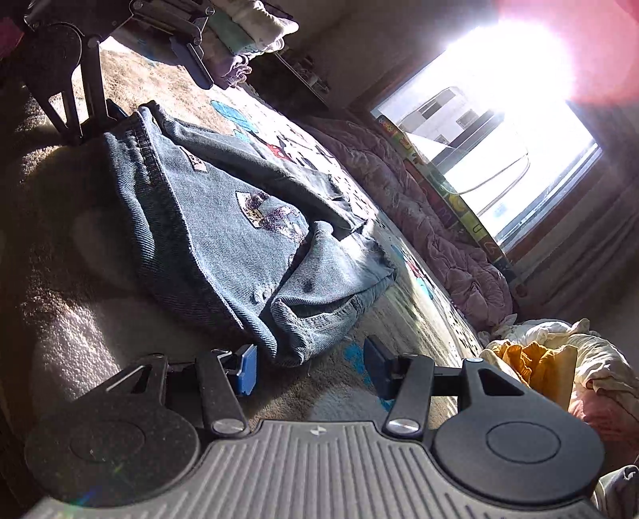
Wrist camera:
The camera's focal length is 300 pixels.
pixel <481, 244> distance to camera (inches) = 64.2
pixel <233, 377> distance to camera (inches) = 3.5
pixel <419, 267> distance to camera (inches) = 40.2
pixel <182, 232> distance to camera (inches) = 5.1
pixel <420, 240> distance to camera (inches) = 56.8
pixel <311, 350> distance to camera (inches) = 6.1
